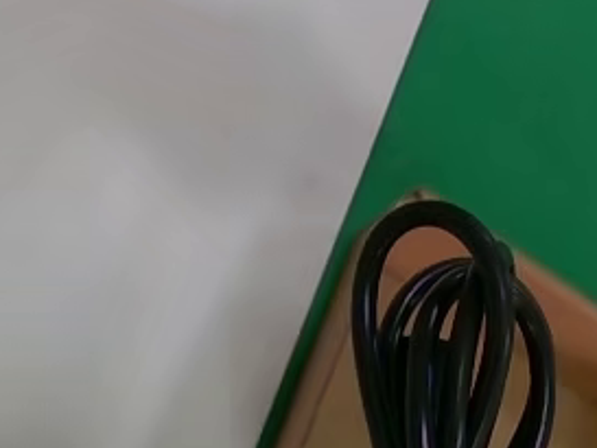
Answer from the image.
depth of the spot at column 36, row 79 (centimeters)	34
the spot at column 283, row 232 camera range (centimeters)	36
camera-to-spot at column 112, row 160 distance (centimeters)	34
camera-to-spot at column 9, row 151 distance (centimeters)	32
